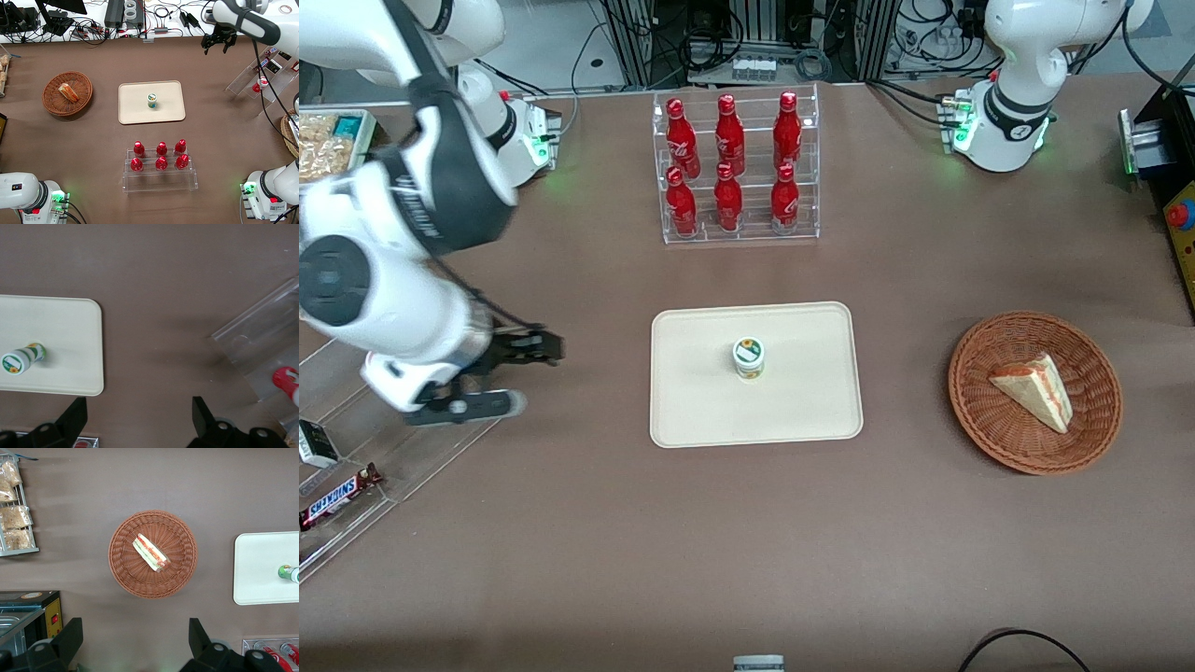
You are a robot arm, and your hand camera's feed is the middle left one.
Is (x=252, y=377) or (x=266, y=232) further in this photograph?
(x=252, y=377)

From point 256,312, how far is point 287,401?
0.274 metres

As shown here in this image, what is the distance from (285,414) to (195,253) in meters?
0.505

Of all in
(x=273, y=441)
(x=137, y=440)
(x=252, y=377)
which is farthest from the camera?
(x=137, y=440)

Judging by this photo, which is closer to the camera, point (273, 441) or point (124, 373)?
point (273, 441)

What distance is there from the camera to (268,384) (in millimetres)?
479

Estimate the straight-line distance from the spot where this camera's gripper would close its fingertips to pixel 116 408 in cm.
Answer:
40.8

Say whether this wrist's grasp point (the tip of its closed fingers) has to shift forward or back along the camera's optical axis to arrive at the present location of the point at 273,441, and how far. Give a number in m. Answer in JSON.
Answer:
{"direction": "back", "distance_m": 0.071}

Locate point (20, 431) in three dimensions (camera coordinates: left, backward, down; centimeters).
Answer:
(40.9, -55.8, 29.8)

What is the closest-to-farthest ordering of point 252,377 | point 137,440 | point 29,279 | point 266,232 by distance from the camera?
1. point 266,232
2. point 29,279
3. point 252,377
4. point 137,440

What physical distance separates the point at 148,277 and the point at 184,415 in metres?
0.392

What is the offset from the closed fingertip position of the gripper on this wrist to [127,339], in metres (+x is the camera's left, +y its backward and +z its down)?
(0.054, -0.307, -0.044)

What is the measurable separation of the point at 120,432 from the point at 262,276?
0.570 m

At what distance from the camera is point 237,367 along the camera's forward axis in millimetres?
470

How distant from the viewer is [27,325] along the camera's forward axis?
0.460 metres

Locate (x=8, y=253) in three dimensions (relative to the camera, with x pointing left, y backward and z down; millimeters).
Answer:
(333, -416, -194)

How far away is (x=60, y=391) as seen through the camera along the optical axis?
50.8cm

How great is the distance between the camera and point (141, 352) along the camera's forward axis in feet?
1.539

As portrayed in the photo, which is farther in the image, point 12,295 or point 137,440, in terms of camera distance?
point 137,440

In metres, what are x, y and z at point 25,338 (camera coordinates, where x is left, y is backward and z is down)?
(0.333, -0.471, 0.006)

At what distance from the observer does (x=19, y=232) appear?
40.3 cm

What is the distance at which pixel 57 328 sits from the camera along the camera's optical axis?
0.459 m

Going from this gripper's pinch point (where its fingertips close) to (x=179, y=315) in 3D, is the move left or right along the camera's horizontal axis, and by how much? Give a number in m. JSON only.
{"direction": "right", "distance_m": 0.079}

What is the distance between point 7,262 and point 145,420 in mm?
543

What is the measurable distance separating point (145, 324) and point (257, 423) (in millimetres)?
432

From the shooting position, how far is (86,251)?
0.408 m

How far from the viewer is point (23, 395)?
0.521 m
